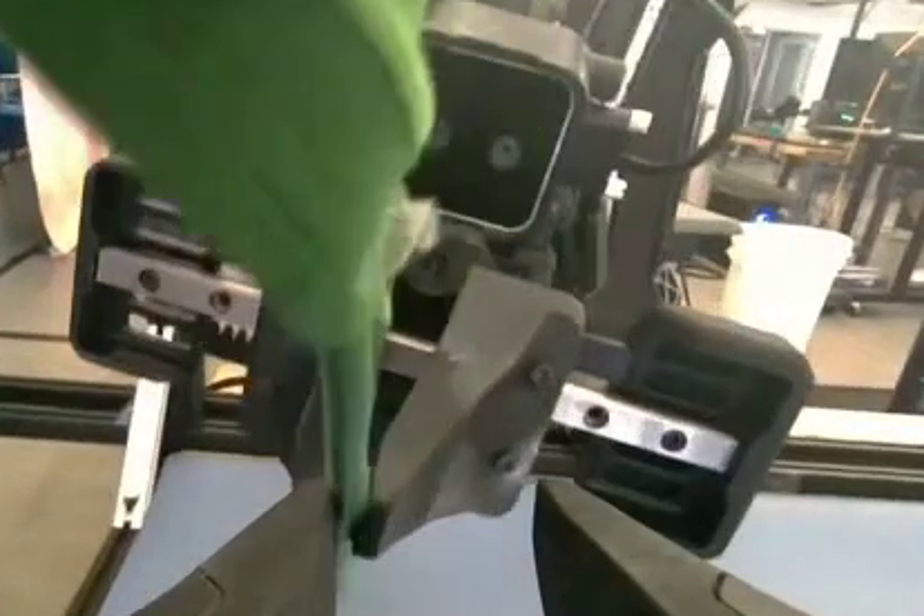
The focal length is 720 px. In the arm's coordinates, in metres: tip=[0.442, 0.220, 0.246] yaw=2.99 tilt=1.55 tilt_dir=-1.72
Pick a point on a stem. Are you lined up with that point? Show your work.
Stem: at (351, 443)
Going straight down, the gripper lands: below the image
Offset right in the image ≈ -0.014 m
Offset up in the image ≈ 0.004 m
Image right, in the arm's axes = (cos(yaw), sin(yaw)) = (cos(2.99), sin(2.99)) = (-0.989, 0.151)
Image up, in the arm's axes = (-sin(yaw), cos(yaw)) = (-0.151, -0.989)
Move = offset right × image right + offset up × image up = -0.014 × (-0.989, 0.151) + 0.004 × (-0.151, -0.989) = (0.013, -0.006) m
New position = tip + move = (0.442, 0.220) + (0.013, -0.006) = (0.455, 0.214) m
Length of the move = √(0.013² + (-0.006)²) = 0.014 m
Lined up (within 0.02 m)? 0.014 < 0.02, so yes
